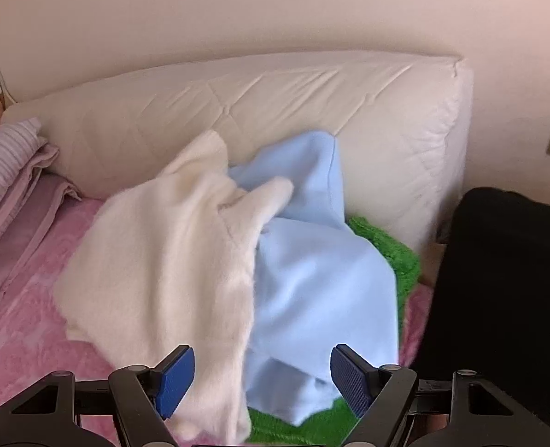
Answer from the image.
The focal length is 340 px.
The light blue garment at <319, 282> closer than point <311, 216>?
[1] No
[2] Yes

2

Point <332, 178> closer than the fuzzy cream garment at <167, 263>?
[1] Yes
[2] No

2

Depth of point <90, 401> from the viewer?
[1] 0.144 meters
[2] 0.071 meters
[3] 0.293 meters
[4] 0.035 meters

2

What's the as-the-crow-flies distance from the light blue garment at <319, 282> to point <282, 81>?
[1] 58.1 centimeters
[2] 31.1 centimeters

2

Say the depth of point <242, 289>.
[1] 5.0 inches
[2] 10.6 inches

2

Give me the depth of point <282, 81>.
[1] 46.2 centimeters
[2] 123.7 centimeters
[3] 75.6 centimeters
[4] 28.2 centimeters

1

